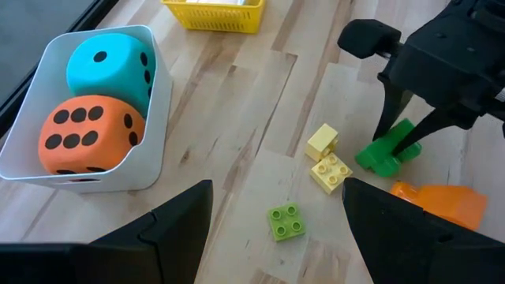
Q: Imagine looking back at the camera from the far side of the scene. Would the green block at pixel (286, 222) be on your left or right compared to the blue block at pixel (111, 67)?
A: Left.
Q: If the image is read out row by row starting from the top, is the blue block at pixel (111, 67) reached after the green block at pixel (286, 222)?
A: No.
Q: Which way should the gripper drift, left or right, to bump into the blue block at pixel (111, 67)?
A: Left.
